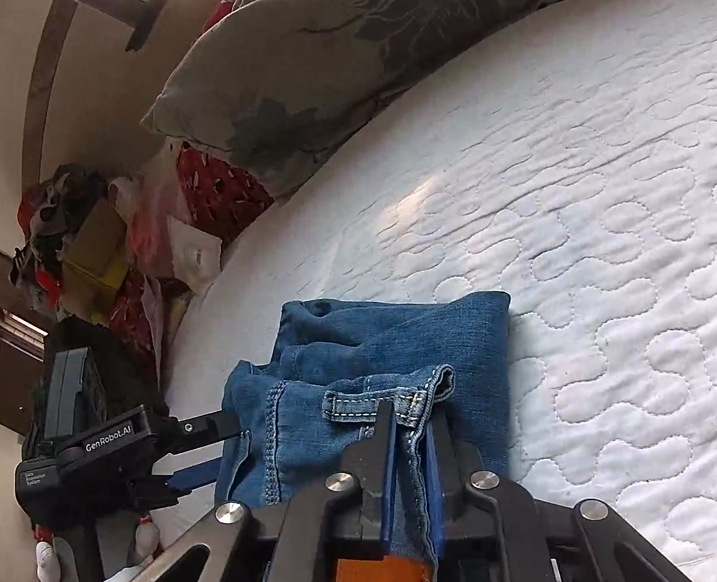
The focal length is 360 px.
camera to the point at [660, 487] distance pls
Estimated at 7.4 cm.
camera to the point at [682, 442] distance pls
Estimated at 7.5 cm.
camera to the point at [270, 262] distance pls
Estimated at 42.9 cm.
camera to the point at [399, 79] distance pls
Estimated at 37.5 cm.
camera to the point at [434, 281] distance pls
Estimated at 19.9 cm.
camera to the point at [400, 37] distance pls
Estimated at 31.9 cm.
